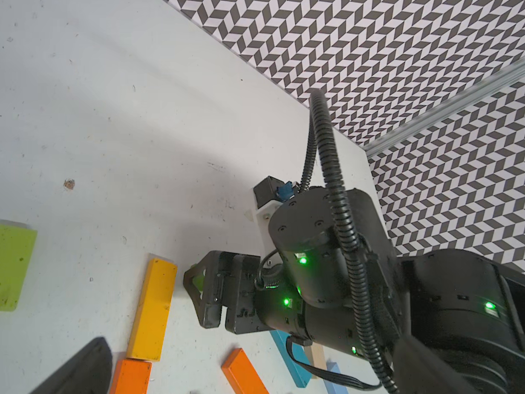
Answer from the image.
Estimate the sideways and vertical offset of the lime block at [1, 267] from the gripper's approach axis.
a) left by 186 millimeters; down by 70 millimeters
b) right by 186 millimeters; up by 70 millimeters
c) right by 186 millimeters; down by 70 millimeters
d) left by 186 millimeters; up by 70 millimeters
a

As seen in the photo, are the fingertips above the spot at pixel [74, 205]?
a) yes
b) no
b

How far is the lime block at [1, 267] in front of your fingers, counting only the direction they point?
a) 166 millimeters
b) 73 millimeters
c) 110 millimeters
c

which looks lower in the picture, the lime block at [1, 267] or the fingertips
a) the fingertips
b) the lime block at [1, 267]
a

